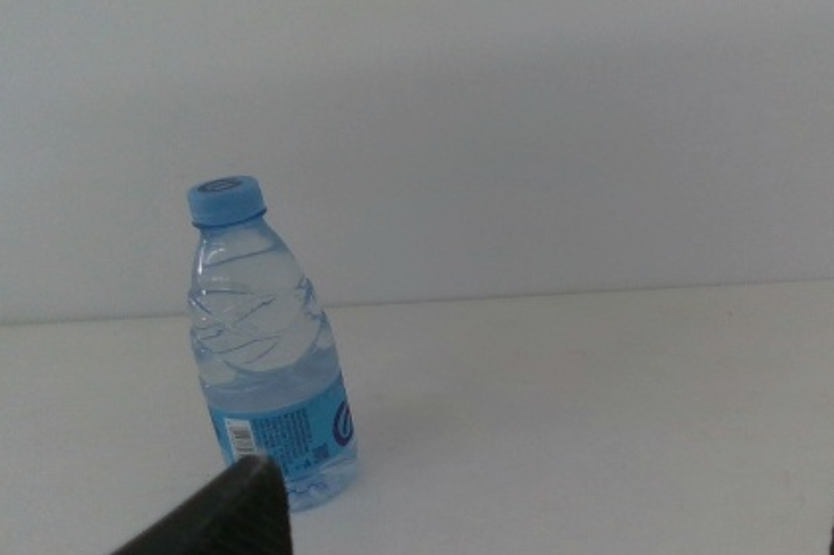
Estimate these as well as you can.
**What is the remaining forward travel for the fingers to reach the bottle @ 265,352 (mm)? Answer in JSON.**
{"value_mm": 272}

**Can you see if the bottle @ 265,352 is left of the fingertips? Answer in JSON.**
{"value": true}

